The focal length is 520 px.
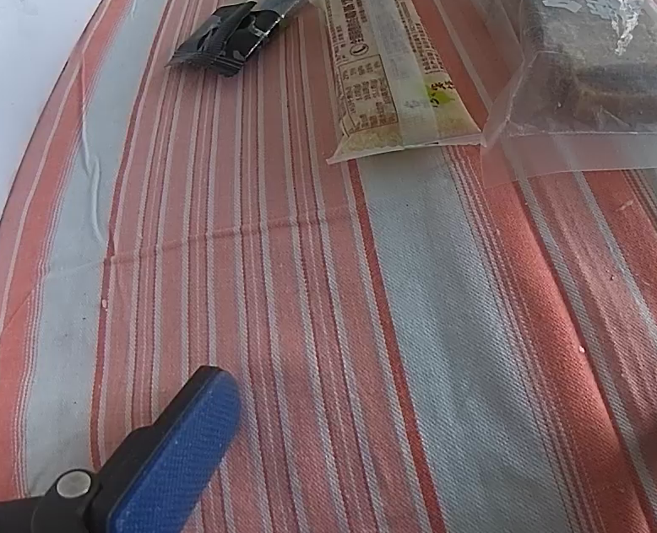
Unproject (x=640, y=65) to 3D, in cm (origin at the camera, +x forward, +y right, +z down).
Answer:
(12.6, 9.0, -6.0)

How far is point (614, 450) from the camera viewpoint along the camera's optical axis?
0.10 meters

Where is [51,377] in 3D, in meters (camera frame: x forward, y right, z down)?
(0.139, -0.085, 0.034)

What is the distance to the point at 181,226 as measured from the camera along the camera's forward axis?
0.516 feet

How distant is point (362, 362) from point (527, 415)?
0.04 metres

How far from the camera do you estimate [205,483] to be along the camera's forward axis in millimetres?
101

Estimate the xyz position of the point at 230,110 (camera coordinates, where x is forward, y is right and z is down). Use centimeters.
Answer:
(18.2, -3.7, -5.5)

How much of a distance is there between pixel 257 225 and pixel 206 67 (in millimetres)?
84

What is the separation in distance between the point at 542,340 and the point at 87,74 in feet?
0.74

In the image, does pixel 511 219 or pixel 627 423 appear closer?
pixel 627 423

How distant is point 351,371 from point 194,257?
0.193 feet

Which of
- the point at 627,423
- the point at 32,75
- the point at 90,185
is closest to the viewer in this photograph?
the point at 627,423

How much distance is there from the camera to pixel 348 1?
0.583 feet

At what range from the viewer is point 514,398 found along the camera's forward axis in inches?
4.28

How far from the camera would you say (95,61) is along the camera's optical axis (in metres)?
0.23

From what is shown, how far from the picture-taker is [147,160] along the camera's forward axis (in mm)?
177

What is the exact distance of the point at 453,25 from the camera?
7.24 inches

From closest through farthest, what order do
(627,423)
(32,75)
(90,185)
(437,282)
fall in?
(627,423), (437,282), (90,185), (32,75)

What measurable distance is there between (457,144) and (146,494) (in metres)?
0.12

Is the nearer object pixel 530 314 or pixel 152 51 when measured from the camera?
pixel 530 314

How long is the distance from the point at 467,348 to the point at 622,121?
7.9 centimetres

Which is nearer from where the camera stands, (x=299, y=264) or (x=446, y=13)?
(x=299, y=264)

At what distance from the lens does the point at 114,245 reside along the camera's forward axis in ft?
0.52
